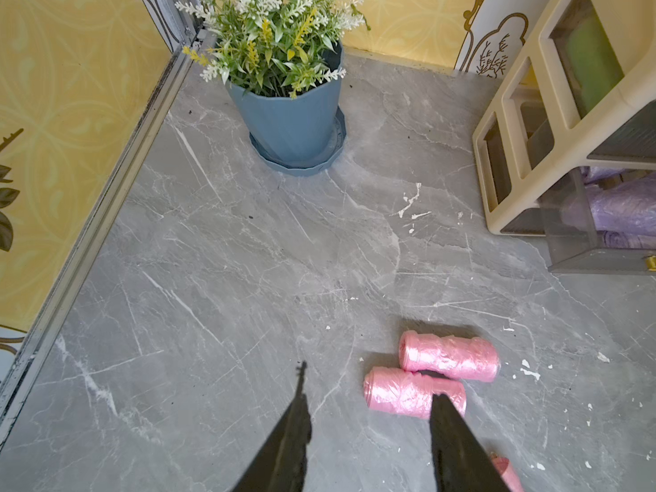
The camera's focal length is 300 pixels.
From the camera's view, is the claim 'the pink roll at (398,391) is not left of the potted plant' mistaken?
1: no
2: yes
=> 1
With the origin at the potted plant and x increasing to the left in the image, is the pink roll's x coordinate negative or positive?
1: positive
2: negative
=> 2
